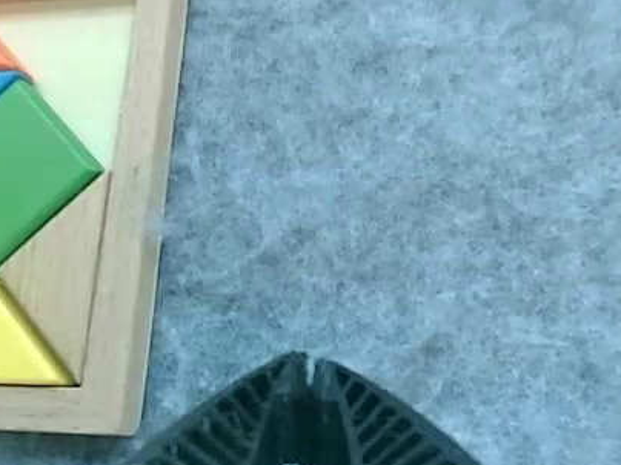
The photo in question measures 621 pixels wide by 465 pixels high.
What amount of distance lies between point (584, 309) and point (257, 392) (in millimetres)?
69

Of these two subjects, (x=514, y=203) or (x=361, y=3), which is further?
(x=361, y=3)

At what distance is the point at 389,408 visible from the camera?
0.11 metres

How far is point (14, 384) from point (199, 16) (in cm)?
9.8

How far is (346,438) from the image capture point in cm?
10.4

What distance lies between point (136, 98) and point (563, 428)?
0.391 ft

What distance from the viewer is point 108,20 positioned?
0.18 m

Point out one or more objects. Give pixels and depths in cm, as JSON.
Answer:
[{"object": "tray", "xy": [157, 181], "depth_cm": 16.1}]

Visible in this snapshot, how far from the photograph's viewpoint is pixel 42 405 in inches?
5.91

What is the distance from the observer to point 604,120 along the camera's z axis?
0.15 m

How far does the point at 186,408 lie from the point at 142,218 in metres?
0.04

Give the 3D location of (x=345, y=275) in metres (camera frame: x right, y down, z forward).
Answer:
(0.008, 0.009, 0.151)

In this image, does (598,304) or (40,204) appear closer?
(598,304)

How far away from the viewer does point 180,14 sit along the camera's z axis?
175 mm

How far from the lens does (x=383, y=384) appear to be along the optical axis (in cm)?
14.3

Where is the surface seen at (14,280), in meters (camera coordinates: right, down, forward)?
(-0.066, 0.011, 0.160)

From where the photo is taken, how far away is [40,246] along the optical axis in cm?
16.1
